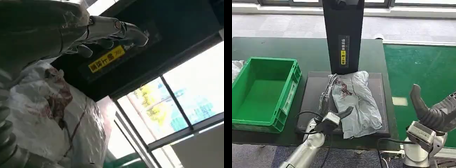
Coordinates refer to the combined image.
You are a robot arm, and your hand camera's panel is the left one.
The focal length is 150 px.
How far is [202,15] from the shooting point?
28.5cm

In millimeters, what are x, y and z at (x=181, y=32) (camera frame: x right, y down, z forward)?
(140, -104, 299)

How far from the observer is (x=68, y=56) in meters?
0.359

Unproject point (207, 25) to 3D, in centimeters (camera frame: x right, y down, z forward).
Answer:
(18.5, -11.3, 28.7)

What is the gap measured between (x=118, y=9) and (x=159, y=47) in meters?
0.118

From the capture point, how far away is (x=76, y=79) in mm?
370

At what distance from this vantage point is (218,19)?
11.14 inches

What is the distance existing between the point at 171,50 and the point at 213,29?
0.084 m

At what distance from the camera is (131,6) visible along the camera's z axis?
305 millimetres

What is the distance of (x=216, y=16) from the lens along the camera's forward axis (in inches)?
11.13

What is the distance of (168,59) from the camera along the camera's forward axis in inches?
12.54

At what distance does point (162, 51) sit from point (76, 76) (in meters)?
0.207

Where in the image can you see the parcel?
(49, 115)

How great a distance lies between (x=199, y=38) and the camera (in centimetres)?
29.7

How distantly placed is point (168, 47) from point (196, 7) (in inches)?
3.43
